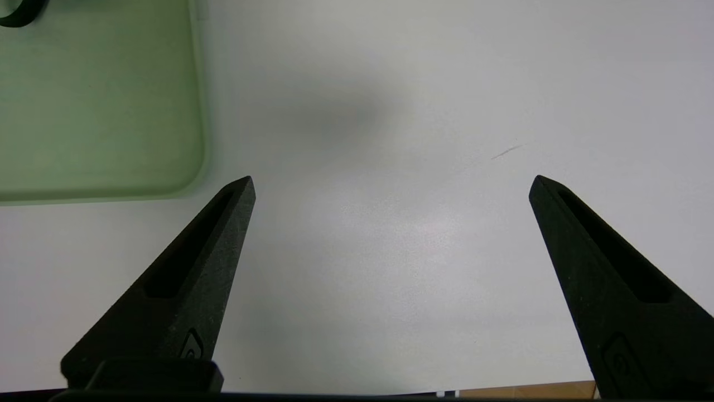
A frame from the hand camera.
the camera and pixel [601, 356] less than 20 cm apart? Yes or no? Yes.
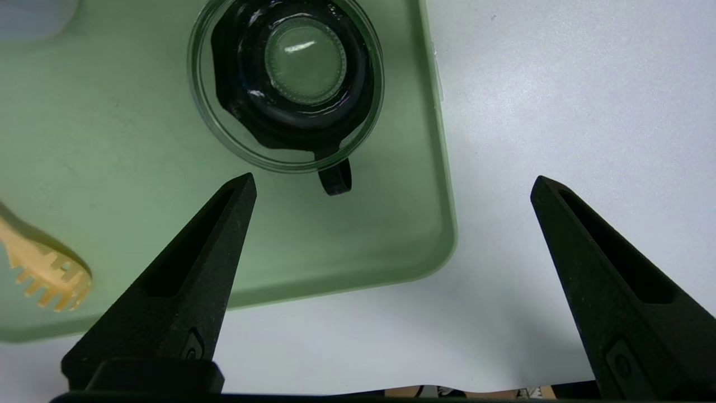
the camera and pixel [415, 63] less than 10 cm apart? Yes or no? No.
